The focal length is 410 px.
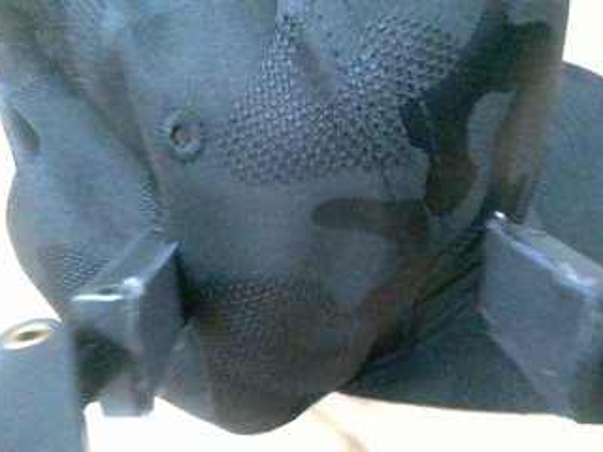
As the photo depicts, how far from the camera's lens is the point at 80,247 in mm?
94

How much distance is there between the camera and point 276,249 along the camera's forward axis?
3.12 inches

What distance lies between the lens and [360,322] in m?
0.09

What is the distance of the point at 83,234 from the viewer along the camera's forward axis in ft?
0.31

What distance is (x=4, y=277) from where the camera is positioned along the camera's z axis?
155mm

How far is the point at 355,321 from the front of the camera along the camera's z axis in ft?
0.28
